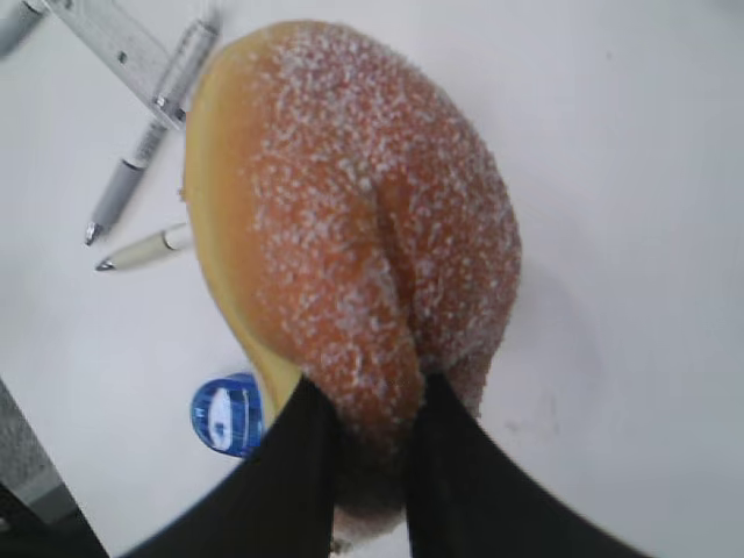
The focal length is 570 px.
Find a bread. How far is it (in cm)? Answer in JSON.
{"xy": [355, 223], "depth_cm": 9.2}
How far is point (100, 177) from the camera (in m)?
0.328
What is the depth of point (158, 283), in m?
0.314
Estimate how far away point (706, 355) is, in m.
0.215
